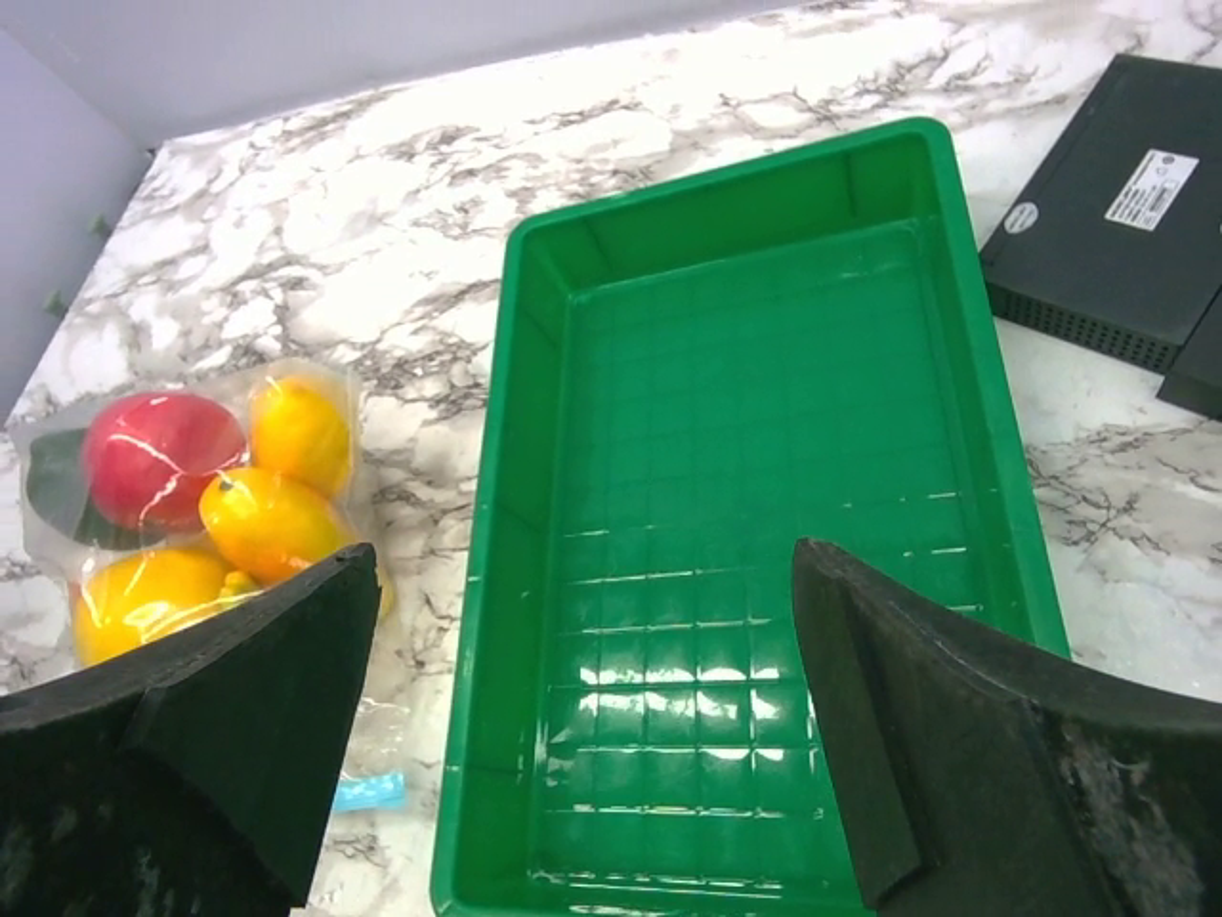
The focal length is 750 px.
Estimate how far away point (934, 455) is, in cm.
36.3
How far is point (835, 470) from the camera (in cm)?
37.9
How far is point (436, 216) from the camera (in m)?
0.588
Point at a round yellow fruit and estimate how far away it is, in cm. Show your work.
Position in the image: (298, 425)
Opposite edges: (251, 436), (350, 436)
Apparent size = 350 - 251 = 99 px
Actual size ≈ 5.1 cm
Depth = focal length · actual size / apparent size = 750 · 5.1 / 99 = 38.6 cm
